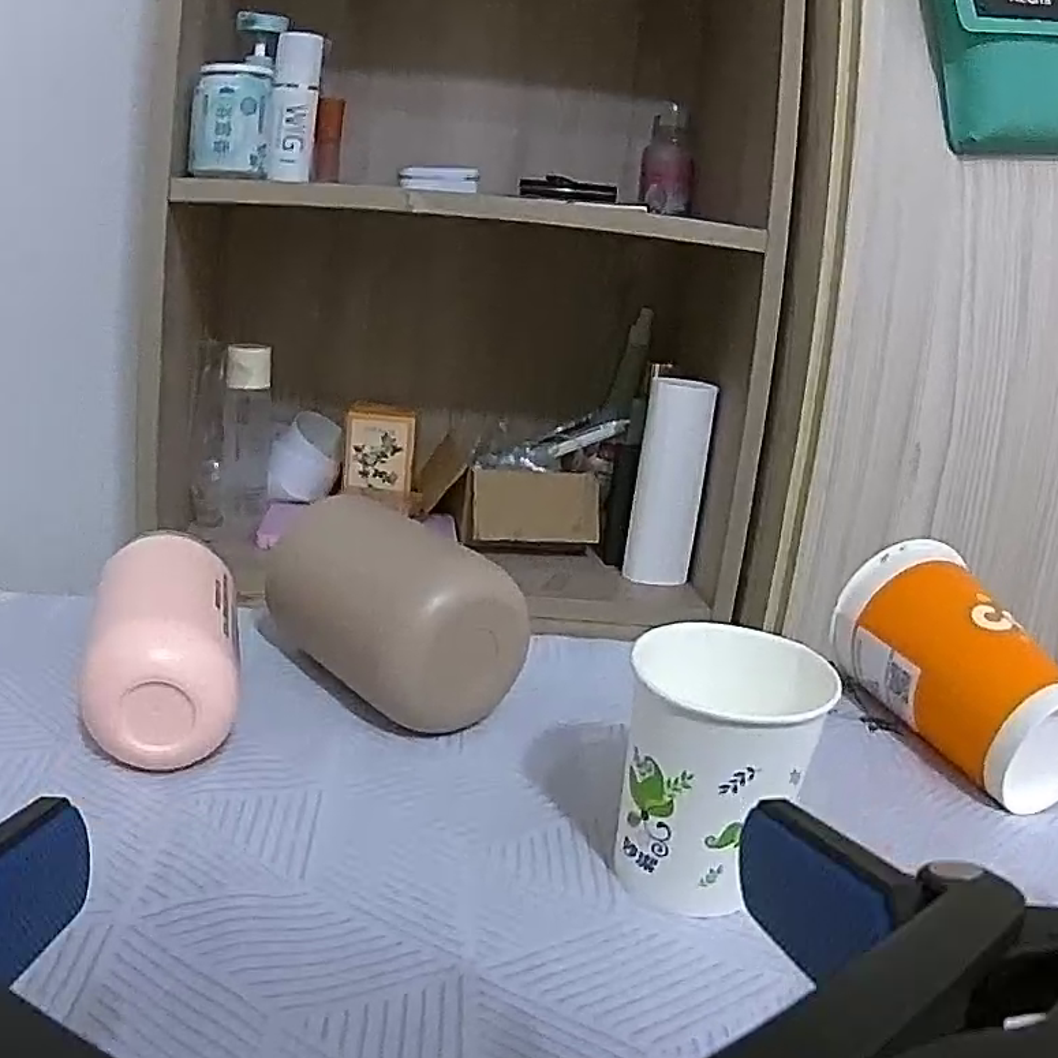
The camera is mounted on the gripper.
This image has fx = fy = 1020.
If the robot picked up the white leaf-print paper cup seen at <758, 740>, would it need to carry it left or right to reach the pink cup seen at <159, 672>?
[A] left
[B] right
[A]
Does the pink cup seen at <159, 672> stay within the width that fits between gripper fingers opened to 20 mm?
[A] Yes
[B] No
[B]
